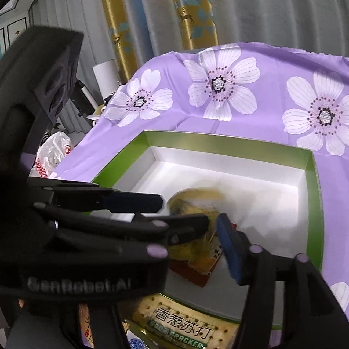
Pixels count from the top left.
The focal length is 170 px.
The distance separating the yellow snack bag at pixel x=195, y=204 and the red packet at pixel x=195, y=276 is roughly 82 mm.
The photo places the yellow snack bag at pixel x=195, y=204 at a depth of 131 mm.
In camera coordinates, pixel x=145, y=207 has a depth of 146 mm.
The red packet at pixel x=195, y=276 sits 145 mm from the camera.
